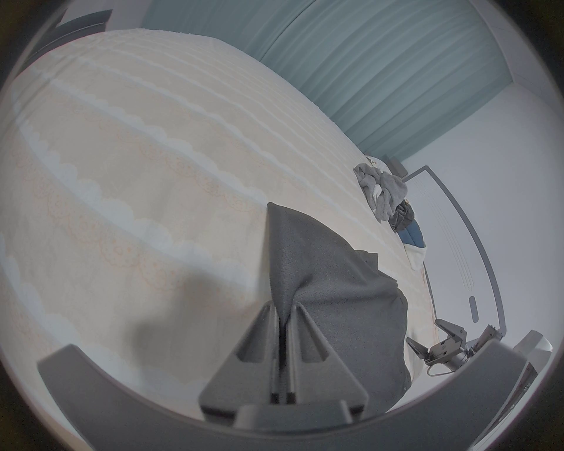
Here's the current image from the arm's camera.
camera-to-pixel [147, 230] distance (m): 0.073
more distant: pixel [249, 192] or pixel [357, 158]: pixel [357, 158]
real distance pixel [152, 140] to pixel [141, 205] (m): 0.066
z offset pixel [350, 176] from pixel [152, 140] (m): 0.322
